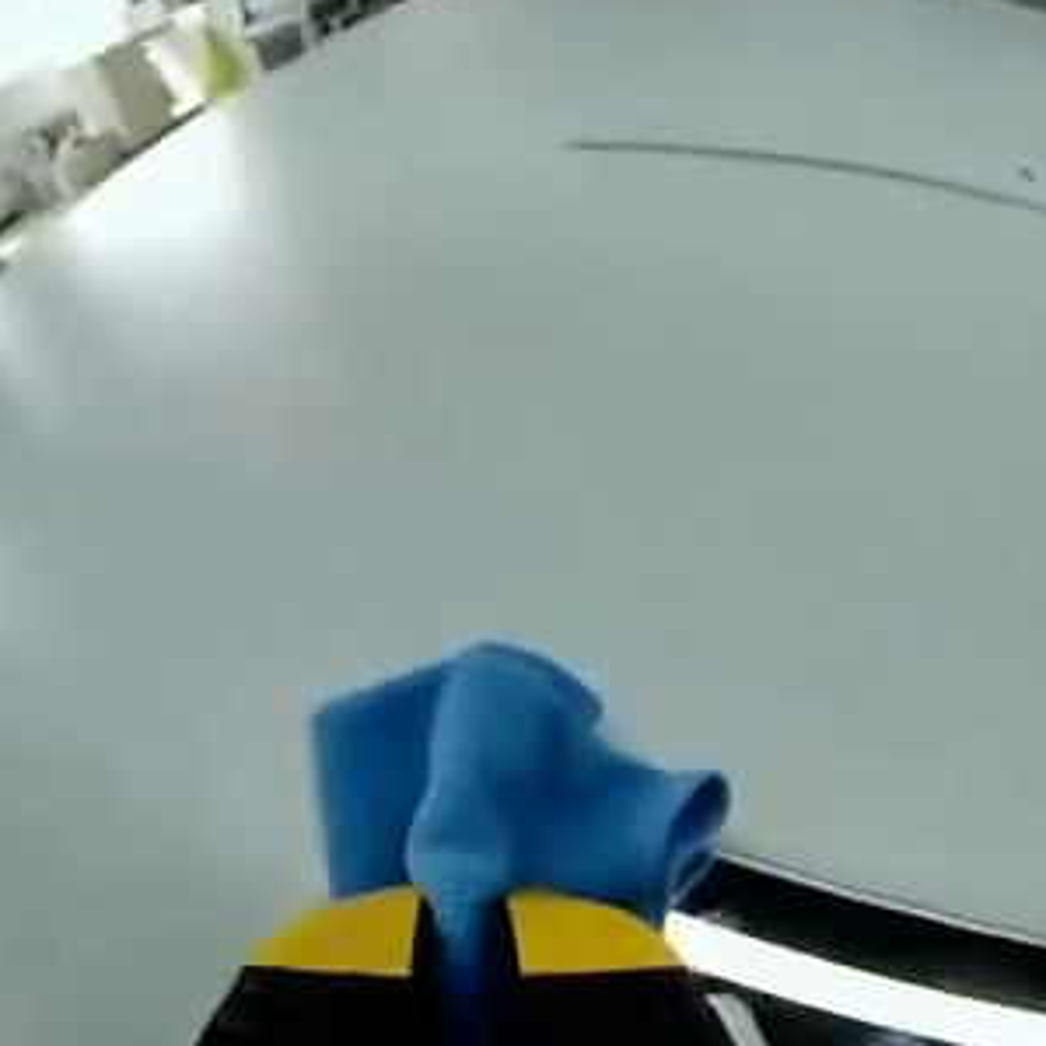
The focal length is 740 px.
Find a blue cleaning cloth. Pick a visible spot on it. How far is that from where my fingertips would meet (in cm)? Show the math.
Where the fingertips would meet: at (495, 864), depth ≈ 12.8 cm
Blue cleaning cloth: at (474, 788), depth ≈ 11.6 cm
Forward = object depth - fingertip depth = 11.6 - 12.8 = -1.2 cm
Right of the fingertips ≈ -0.5 cm
Down from the fingertips ≈ -1.9 cm
Straight-line distance = √(forward² + right² + down²) = √((-1.2)² + (-0.5)² + (-1.9)²) = 2.3 cm
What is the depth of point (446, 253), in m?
0.29
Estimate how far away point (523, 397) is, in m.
0.22
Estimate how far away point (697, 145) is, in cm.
30.5
